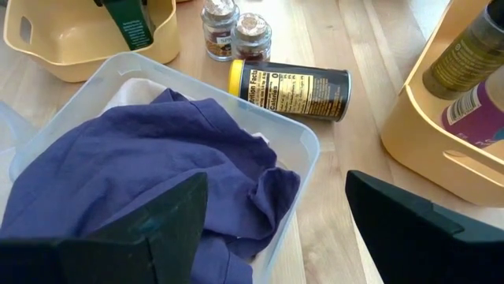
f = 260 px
Question: Say how far the tool tip is from the purple cloth @ (150, 166).
Answer: roughly 3.7 inches

